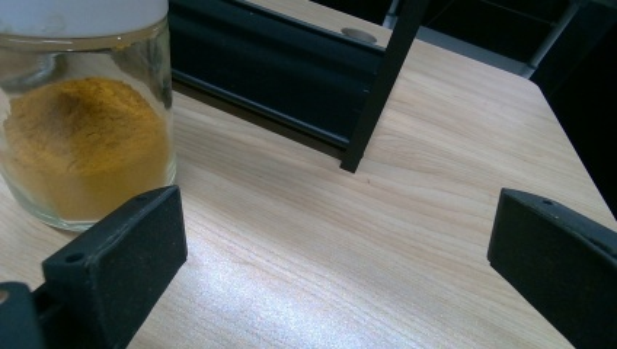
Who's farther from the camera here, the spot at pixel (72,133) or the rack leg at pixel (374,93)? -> rack leg at pixel (374,93)
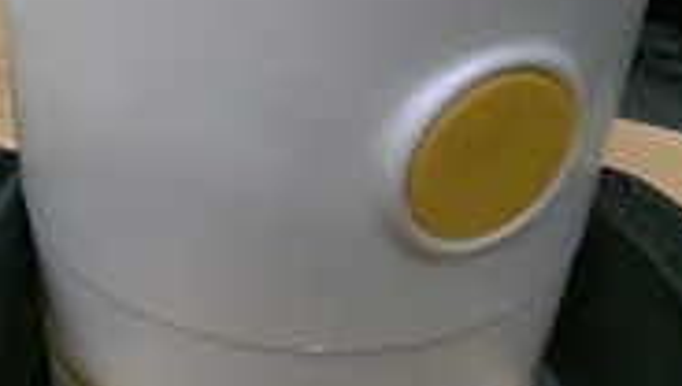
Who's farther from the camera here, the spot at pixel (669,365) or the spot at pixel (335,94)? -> spot at pixel (669,365)
